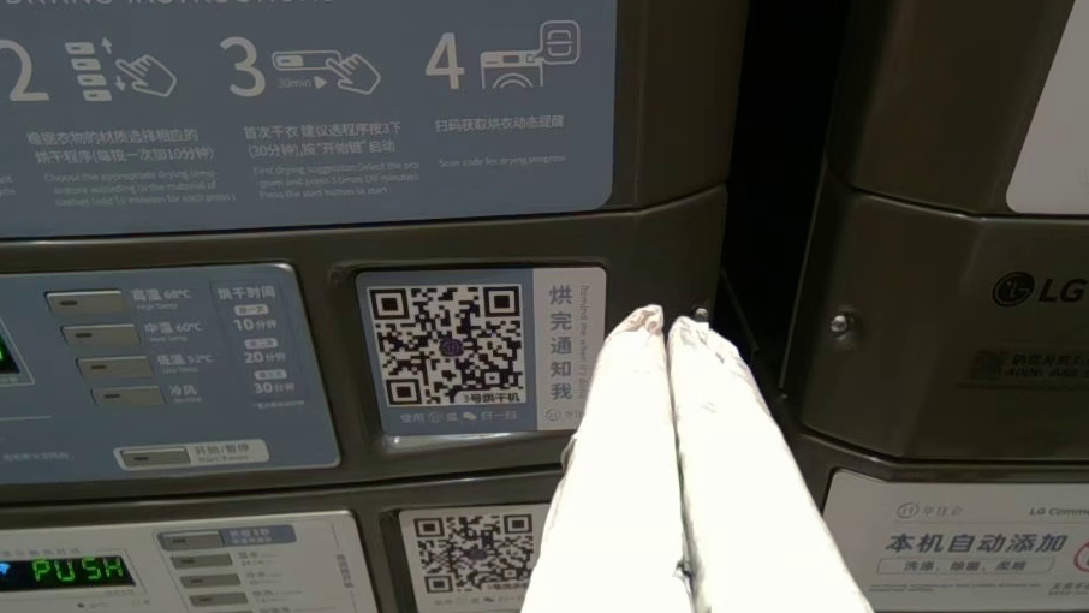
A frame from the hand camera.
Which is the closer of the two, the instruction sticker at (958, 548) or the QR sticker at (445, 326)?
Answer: The QR sticker.
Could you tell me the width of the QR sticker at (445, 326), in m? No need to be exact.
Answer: About 0.06 m.
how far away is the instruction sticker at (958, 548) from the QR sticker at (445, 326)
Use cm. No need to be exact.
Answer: About 30 cm.
